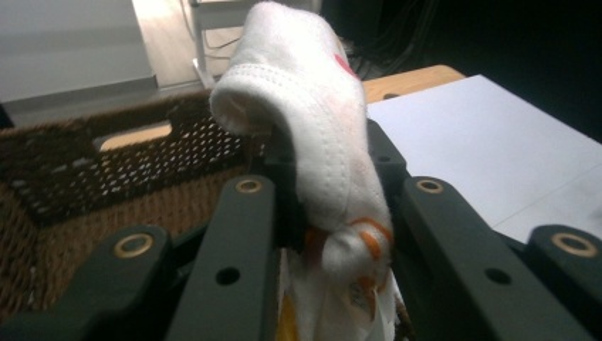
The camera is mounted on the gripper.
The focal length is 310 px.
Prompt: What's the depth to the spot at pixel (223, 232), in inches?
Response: around 2.5in

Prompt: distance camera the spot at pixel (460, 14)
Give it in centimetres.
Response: around 141.5cm

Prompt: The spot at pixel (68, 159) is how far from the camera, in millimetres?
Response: around 321mm

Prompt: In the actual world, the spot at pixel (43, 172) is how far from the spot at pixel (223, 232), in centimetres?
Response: around 35.5cm

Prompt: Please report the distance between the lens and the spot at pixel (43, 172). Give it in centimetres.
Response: around 31.5cm

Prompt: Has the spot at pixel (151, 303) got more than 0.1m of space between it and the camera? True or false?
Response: false

